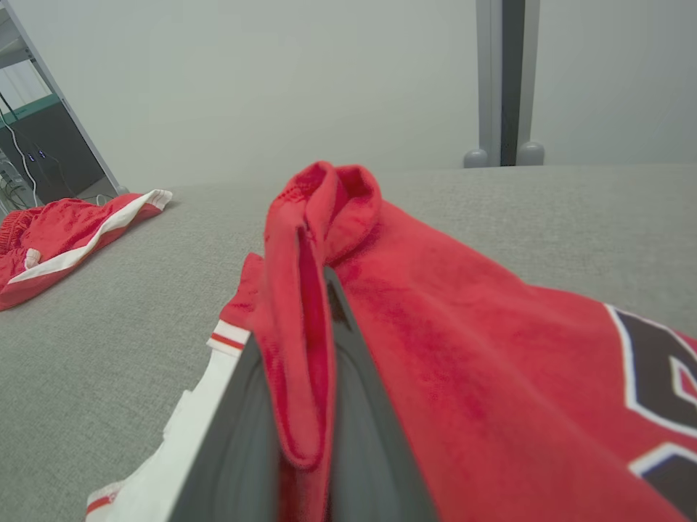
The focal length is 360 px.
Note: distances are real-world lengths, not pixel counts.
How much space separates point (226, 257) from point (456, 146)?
0.53 meters

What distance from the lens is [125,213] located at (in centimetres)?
39.9

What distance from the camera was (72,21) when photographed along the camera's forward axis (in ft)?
2.55

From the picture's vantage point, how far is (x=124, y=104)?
88.3 centimetres

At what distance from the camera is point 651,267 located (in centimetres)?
20.1

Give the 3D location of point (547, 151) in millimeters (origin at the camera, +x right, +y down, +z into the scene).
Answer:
(342, -188, 655)

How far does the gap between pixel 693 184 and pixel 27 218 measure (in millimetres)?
708

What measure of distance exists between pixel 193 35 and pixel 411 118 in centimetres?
47.4

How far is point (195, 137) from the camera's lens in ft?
2.86

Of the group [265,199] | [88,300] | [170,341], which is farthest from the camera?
[265,199]

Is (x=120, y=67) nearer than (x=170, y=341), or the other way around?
(x=170, y=341)

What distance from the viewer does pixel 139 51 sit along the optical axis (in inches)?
30.52

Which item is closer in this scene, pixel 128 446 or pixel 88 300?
pixel 128 446

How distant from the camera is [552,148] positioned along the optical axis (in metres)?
0.65

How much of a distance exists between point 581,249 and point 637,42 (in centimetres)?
49.6

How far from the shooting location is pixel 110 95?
87.9cm

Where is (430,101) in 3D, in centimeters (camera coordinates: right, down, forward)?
(14.0, -27.8, 65.3)
